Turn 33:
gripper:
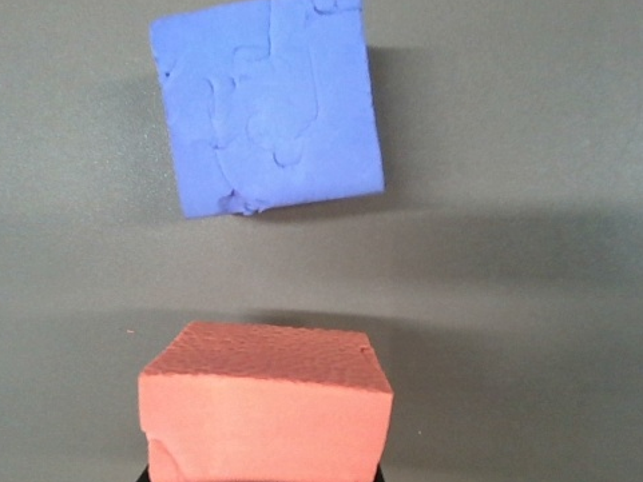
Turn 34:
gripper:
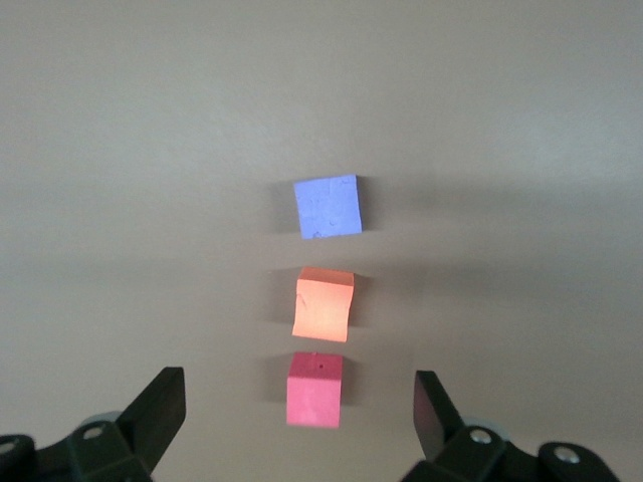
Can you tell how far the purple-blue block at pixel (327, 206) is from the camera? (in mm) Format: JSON {"estimate_mm": 389}
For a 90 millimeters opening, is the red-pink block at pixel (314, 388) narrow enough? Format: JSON {"estimate": true}
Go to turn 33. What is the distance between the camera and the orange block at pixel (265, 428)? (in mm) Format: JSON {"estimate_mm": 126}
